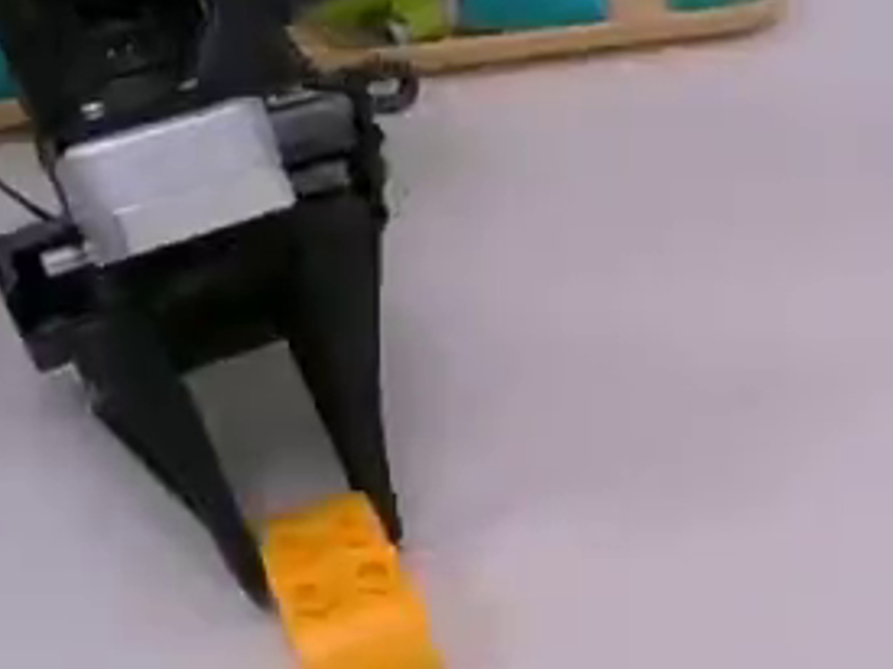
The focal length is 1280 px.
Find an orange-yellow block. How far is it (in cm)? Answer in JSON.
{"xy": [349, 605], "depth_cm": 30.7}
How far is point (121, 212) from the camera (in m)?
0.246
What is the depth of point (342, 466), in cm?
34.6
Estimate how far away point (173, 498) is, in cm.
35.5
